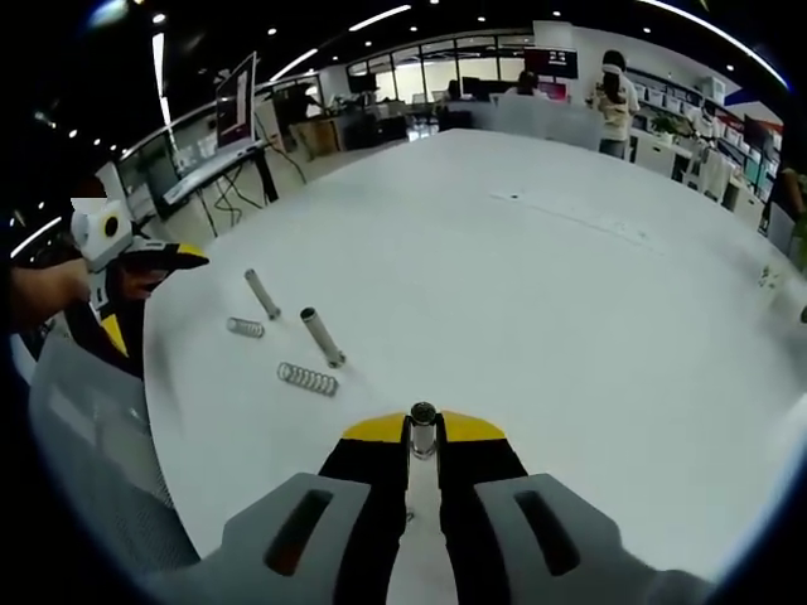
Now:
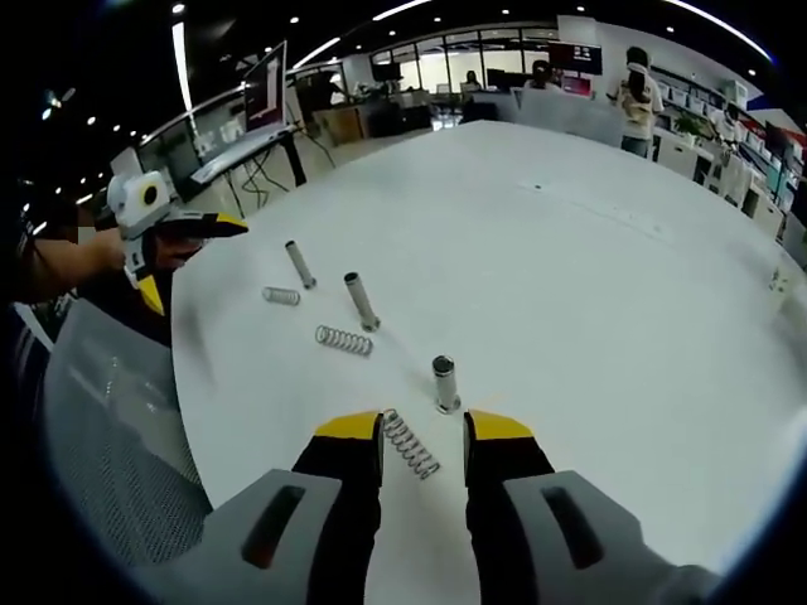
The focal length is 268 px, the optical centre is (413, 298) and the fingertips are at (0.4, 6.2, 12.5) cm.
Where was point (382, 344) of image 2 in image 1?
[348, 382]
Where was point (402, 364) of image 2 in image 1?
[372, 404]
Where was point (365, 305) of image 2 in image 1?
[326, 341]
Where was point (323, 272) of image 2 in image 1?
[286, 301]
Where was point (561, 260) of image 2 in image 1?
[542, 276]
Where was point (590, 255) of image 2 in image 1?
[573, 268]
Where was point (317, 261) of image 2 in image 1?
[279, 289]
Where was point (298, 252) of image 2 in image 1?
[258, 282]
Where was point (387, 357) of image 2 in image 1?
[354, 396]
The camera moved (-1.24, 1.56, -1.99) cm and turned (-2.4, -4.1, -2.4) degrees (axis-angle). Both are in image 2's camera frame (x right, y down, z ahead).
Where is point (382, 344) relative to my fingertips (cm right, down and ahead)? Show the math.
In image 1: (348, 382)
Lens distortion: too large to triangulate
Depth ≈ 21.7 cm
Right of the camera = (x - centre x) × depth / focal length = (382 - 413) × 21.7 / 268 = -2.5 cm
Down from the camera = (y - centre y) × depth / focal length = (344 - 298) × 21.7 / 268 = 3.7 cm
From the fingertips = (right, down, depth) - fingertips = (-2.5, 3.7, 21.7) - (0.4, 6.2, 12.5) = (-2.9, -2.5, 9.2) cm
Between the fingers? no
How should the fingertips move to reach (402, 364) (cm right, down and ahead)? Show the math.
In image 1: (372, 404)
Lens distortion: too large to triangulate
Depth ≈ 20.1 cm
Right of the camera ≈ -0.8 cm
Down from the camera ≈ 5.1 cm
From the fingertips = (right, down, depth) - fingertips = (-0.8, 5.1, 20.1) - (0.4, 6.2, 12.5) = (-1.2, -1.1, 7.6) cm
Between the fingers? no
